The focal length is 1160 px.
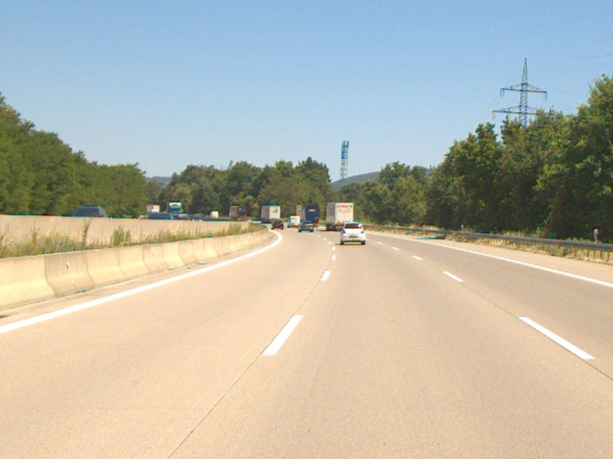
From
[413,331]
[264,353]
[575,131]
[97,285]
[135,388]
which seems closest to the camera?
[135,388]

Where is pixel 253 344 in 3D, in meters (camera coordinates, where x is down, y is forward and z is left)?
(1.39, 14.86, 0.67)

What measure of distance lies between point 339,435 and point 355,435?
13cm

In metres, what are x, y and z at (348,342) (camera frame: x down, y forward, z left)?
(1.39, 14.96, -0.54)

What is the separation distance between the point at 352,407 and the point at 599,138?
5895cm

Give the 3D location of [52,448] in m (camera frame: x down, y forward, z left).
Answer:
(1.42, 8.07, 1.71)

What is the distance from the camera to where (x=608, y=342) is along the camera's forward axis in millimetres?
14762

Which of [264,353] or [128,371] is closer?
[128,371]

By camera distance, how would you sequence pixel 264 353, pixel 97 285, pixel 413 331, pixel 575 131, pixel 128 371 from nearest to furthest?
1. pixel 128 371
2. pixel 264 353
3. pixel 413 331
4. pixel 97 285
5. pixel 575 131

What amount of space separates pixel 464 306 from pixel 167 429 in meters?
13.3

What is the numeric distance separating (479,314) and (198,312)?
4.75 m

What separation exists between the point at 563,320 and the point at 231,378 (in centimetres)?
827

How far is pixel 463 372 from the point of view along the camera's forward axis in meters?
11.9

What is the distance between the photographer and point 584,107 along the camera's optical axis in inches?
2596

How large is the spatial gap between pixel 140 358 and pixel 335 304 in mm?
8920

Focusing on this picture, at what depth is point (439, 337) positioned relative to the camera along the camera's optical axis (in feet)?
51.0

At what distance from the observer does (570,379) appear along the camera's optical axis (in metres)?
11.2

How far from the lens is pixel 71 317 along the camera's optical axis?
63.0 feet

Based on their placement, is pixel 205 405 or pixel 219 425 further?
pixel 205 405

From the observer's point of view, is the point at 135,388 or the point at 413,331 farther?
the point at 413,331

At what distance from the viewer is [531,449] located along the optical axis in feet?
25.5

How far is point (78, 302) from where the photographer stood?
22.6m

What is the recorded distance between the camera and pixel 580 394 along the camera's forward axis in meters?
10.3
